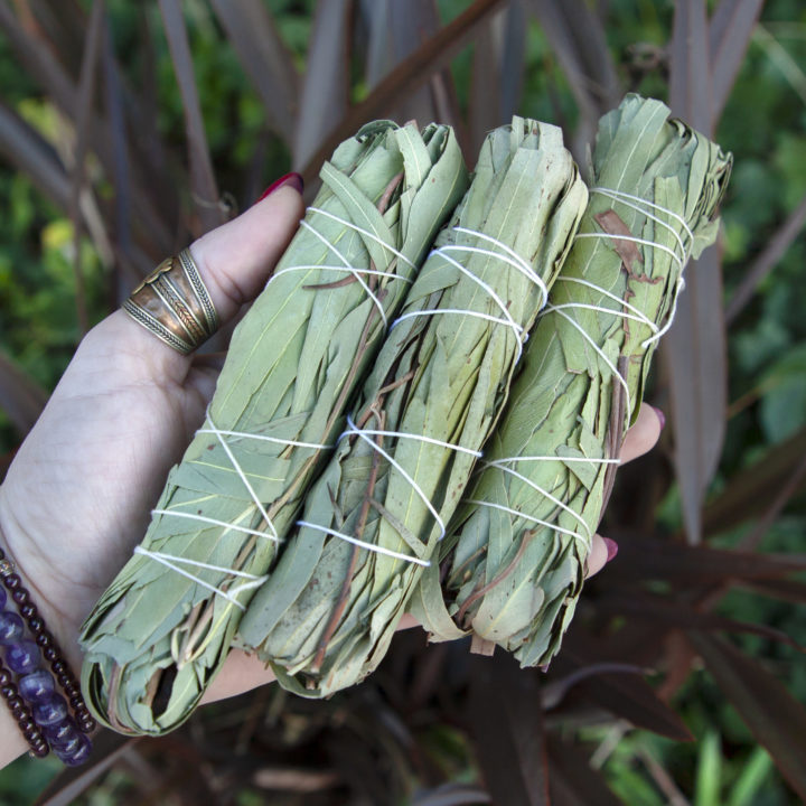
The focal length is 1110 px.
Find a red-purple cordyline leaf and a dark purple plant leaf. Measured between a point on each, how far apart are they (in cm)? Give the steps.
Red-purple cordyline leaf: at (635, 704), depth ≈ 54.6 cm
Dark purple plant leaf: at (697, 384), depth ≈ 56.7 cm
Gap across the image ≈ 16.2 cm
Depth gap = 56.7 - 54.6 = 2.1 cm
Straight-line distance = √(gap across the image² + depth gap²) = √(16.2² + 2.1²) = 16.3 cm
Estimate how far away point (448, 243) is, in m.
0.47
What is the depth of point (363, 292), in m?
0.47
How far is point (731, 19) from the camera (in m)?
0.55
